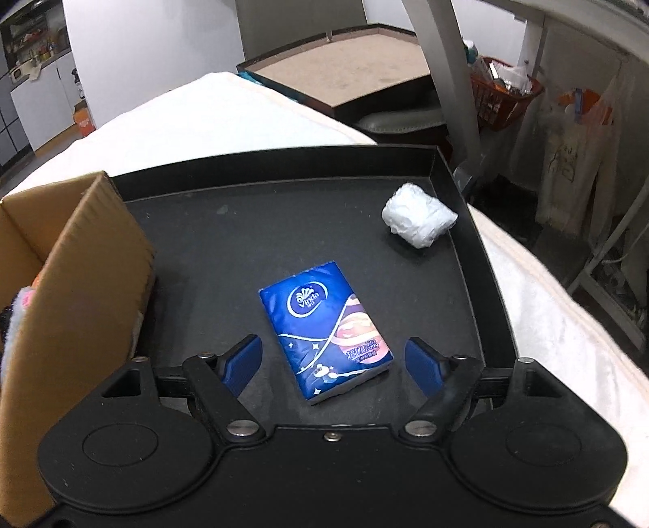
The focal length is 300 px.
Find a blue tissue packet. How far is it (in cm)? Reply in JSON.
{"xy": [332, 343], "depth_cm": 14.6}
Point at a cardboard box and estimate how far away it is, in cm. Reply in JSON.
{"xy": [73, 230], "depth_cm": 10.3}
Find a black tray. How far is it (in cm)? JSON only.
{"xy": [231, 224], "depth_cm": 22.3}
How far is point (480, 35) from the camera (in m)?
0.455
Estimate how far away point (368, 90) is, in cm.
41.2
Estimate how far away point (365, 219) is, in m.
0.222
